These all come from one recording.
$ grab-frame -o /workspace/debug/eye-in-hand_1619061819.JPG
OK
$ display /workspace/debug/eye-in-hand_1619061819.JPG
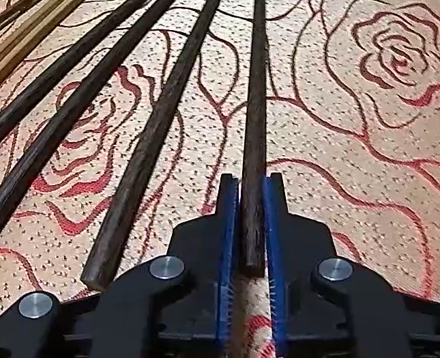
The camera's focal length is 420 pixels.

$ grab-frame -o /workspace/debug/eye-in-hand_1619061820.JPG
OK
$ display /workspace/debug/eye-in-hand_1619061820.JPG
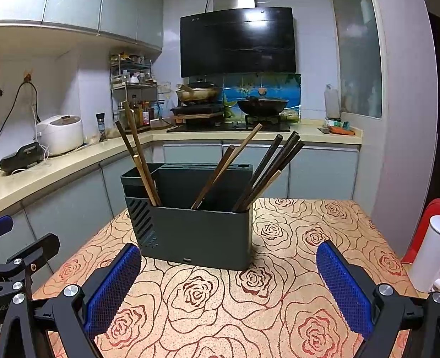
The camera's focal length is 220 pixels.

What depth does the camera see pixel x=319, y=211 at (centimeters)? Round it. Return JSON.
{"result_cm": 51}
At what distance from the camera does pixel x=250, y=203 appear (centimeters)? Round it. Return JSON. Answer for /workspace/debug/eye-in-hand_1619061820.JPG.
{"result_cm": 30}
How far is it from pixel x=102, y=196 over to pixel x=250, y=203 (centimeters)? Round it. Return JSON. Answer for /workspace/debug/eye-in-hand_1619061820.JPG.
{"result_cm": 84}
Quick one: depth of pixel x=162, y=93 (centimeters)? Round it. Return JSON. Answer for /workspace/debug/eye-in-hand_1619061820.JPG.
{"result_cm": 173}
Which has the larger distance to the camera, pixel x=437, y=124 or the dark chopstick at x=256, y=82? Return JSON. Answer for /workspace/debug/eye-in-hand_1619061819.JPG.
{"result": "dark chopstick at x=256, y=82"}
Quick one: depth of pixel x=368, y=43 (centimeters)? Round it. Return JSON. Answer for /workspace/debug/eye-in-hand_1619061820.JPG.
{"result_cm": 72}
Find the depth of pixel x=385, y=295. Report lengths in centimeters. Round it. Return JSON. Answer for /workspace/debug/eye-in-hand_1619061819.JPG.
{"result_cm": 7}
